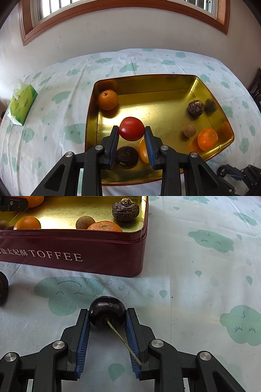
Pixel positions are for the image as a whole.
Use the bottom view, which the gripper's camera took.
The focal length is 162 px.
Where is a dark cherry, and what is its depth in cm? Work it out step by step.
Location: (107, 310)
Edge pixels: (88, 314), (125, 308)
Span in pixels = sqrt((125 - 88)^2 + (314 - 308)^2) = 37 px
Physical span ≈ 2.7 cm
Depth = focal length * physical span / span in pixels = 162 * 2.7 / 37 = 11.8 cm
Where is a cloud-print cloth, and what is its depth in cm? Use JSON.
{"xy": [225, 278], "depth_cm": 14.4}
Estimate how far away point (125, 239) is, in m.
0.123
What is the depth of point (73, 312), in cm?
13.4
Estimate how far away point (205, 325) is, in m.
0.116
